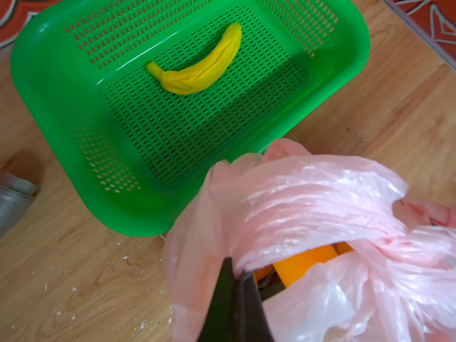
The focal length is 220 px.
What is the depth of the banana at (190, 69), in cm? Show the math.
True span ≈ 12.8 cm
Edges: (161, 83), (239, 47)
Apparent span = √((239 - 161)² + (83 - 47)²) = 86 px
Depth = focal length · true span / apparent span = 220 · 12.8 / 86 = 32.7 cm
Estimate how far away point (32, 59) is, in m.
0.24
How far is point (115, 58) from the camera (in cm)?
33.1
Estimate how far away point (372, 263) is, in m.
0.12
